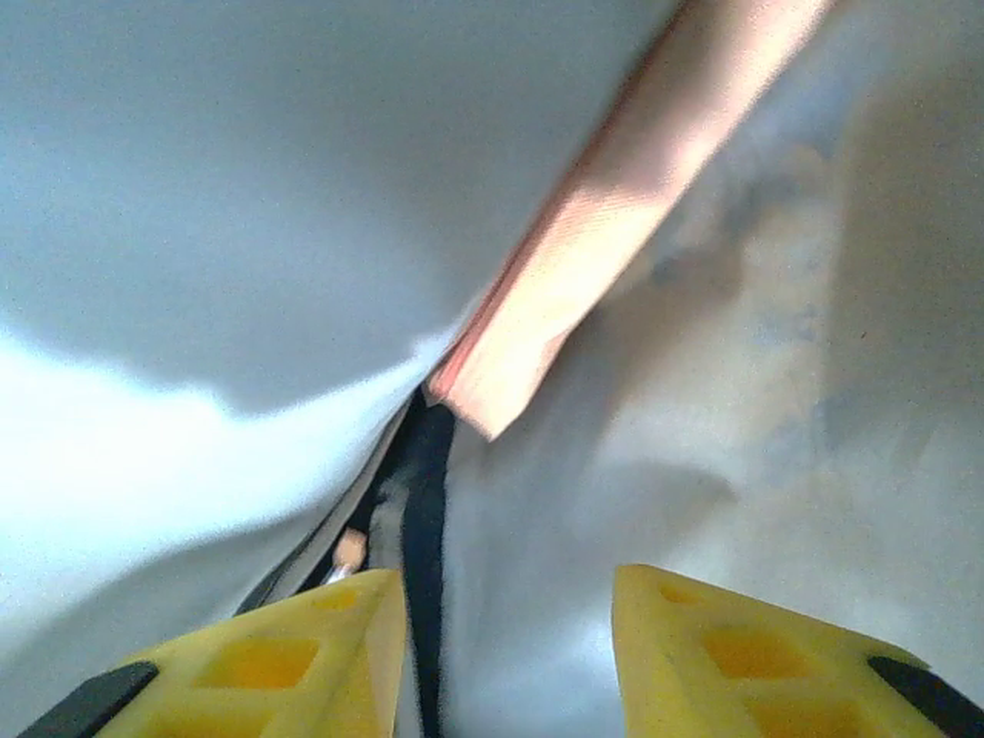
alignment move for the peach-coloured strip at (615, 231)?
Approximately 1.2 inches to the right and 1.3 inches up.

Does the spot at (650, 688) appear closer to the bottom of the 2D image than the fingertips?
Yes.

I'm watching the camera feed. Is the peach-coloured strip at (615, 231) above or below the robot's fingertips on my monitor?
In the picture, the peach-coloured strip at (615, 231) is above the robot's fingertips.

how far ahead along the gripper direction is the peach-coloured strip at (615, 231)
Still 3.9 inches.

